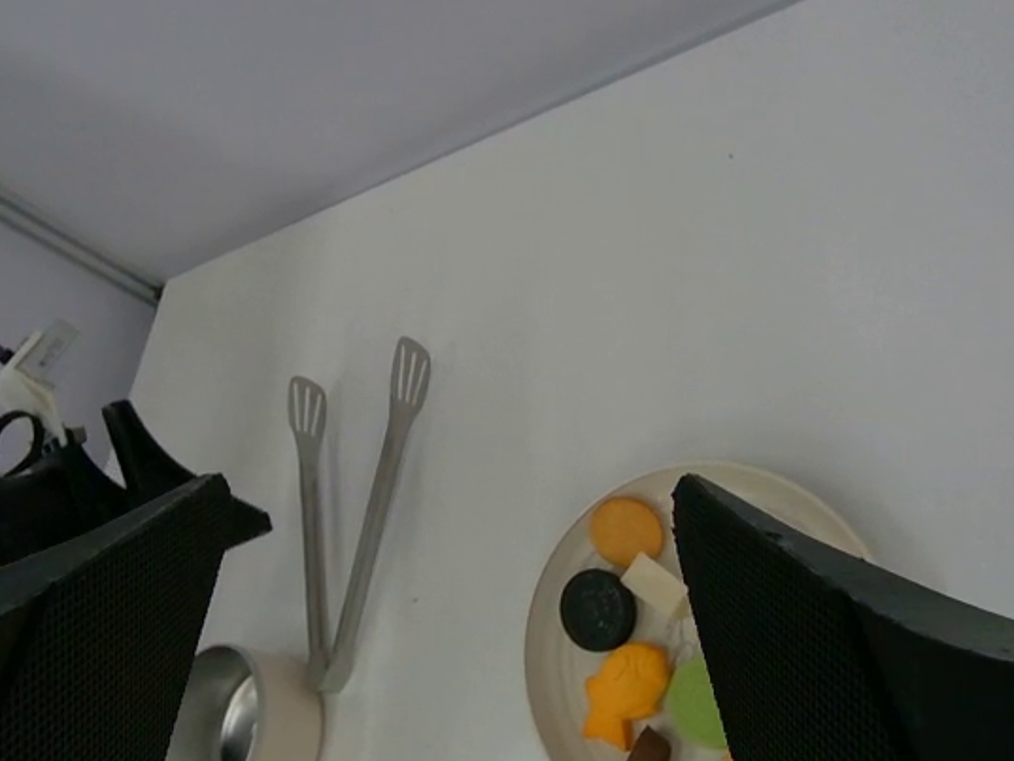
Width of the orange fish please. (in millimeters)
39 mm
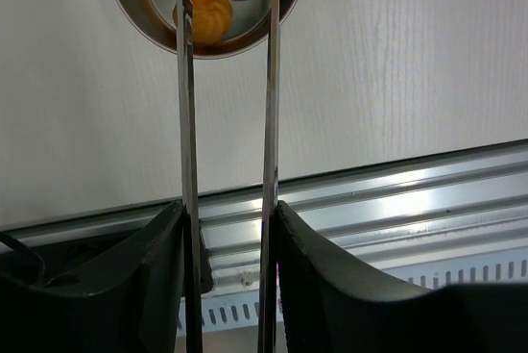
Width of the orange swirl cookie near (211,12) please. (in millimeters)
25 mm
